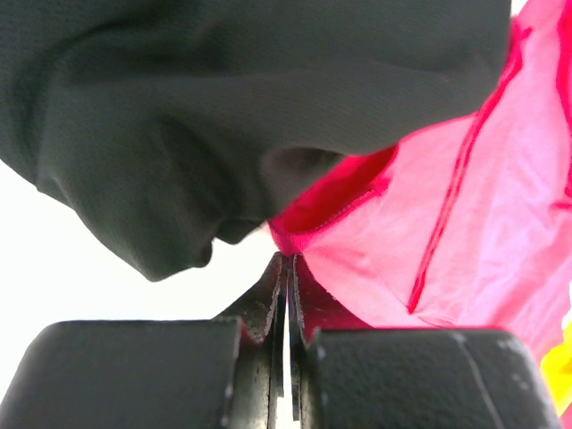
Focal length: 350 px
The actual distance between the spread crimson t-shirt at pixel (464, 232) and the surface at (170, 232) is close to 22.7 cm.
The actual distance between the surface at (466, 109) and the crumpled black t-shirt at pixel (224, 107) is close to 9.5 cm.
The actual distance between the surface at (413, 219) and the surface at (33, 255) is close to 19.3 cm.
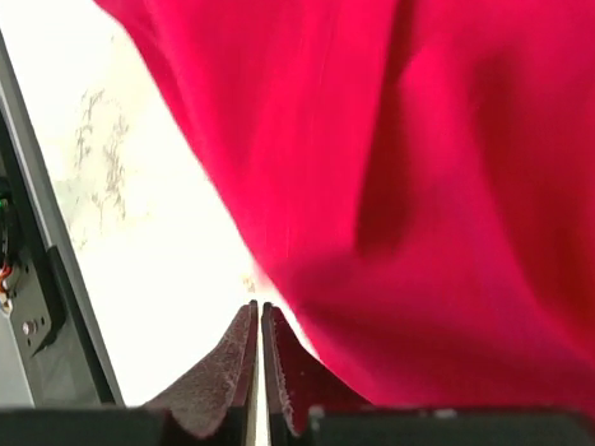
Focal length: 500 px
The actual distance between the rail fittings at pixel (14, 286) and the crimson hem at pixel (435, 196) is close to 34.0 cm.
The actual distance between the surface at (371, 32) and the surface at (491, 144) is close to 4.4 cm.
The actual distance between the surface at (133, 106) and the surface at (452, 170) is close to 17.0 cm.
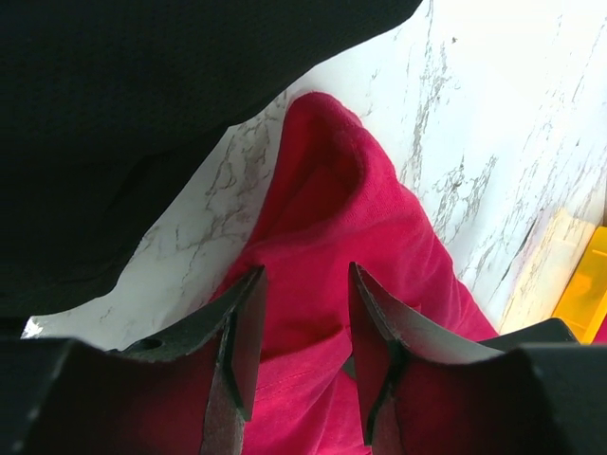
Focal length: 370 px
The actual distance between the red cloth at pixel (332, 190) and the surface at (410, 205) is close to 4.3 cm.
The actual distance between the surface at (297, 301) and the surface at (376, 63) is close to 10.9 cm.
The actual distance between the surface at (100, 333) and the surface at (70, 312) is close to 1.3 cm.
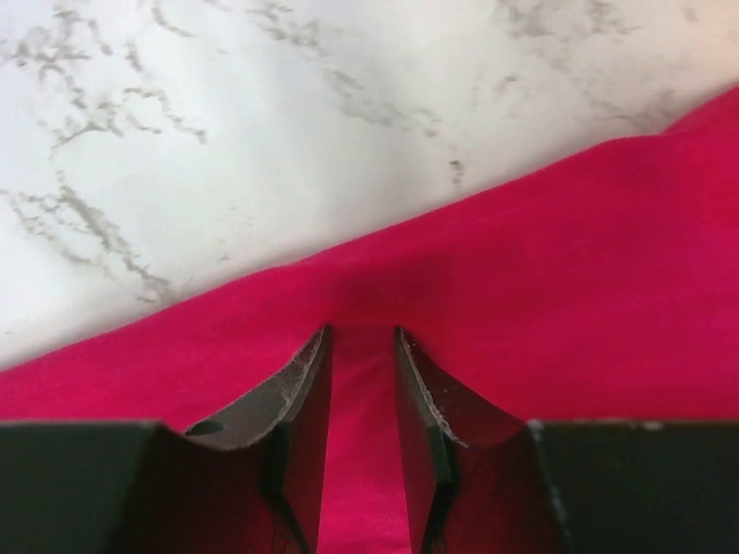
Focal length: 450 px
The actual distance between the surface at (372, 79) and the red cloth at pixel (554, 266) is close to 8.2 cm.
The actual distance between the surface at (280, 28) and the surface at (618, 79) is close to 10.6 cm.
The actual distance between the surface at (71, 154) and the surface at (732, 269) is close to 21.9 cm.
